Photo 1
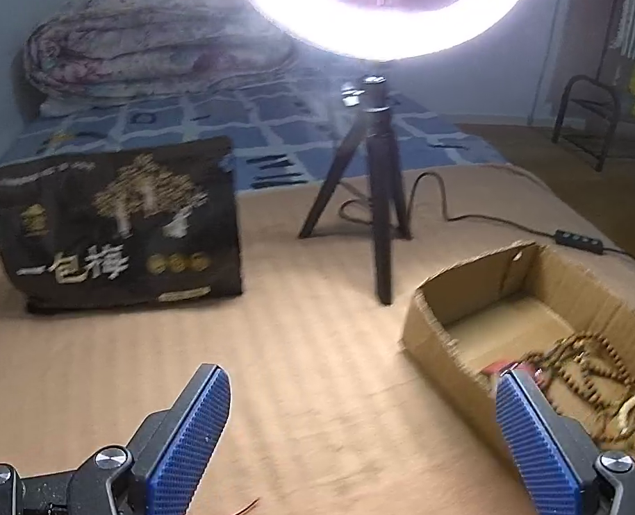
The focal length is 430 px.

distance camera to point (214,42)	95.0 cm
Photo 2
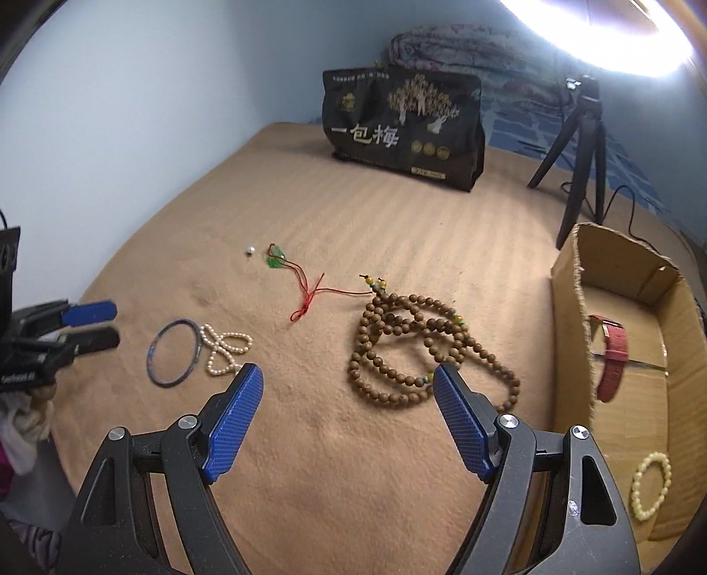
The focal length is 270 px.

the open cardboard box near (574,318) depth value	12.8 cm
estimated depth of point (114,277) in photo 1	35.5 cm
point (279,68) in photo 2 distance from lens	47.7 cm
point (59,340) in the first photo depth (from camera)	33.3 cm
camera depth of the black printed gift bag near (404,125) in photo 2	29.7 cm
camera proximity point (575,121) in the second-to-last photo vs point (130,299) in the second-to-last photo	point (130,299) in the second-to-last photo
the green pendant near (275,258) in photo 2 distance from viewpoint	26.5 cm
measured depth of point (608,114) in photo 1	149.3 cm
